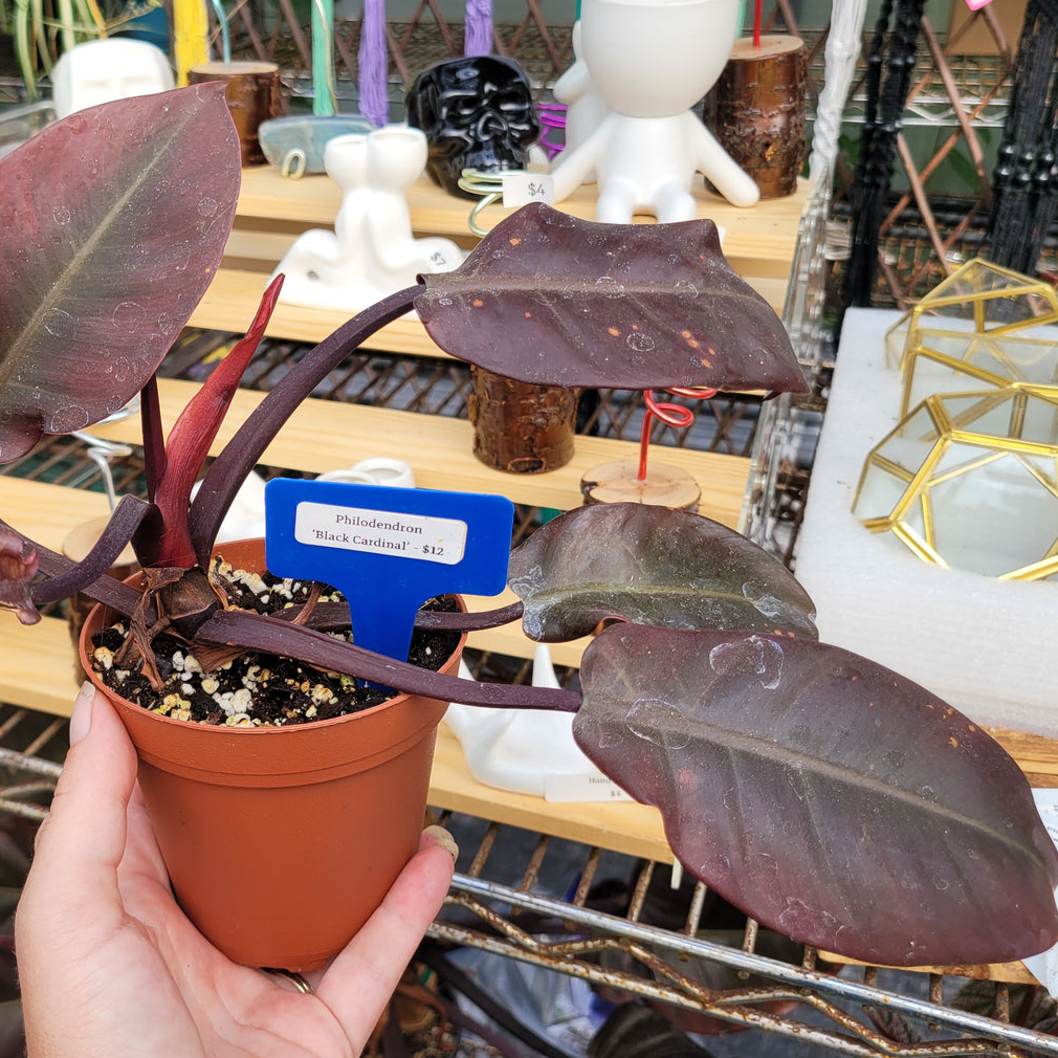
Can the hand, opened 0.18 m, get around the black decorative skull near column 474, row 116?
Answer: Yes.
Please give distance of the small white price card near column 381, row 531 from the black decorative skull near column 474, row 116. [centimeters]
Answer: Approximately 42.5 cm.
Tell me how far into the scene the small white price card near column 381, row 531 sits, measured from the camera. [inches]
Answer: Approximately 17.0 in.
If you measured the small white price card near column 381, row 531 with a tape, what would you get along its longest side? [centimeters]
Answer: Approximately 5.1 cm.
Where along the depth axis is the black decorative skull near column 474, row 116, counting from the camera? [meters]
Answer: Approximately 0.791 m.
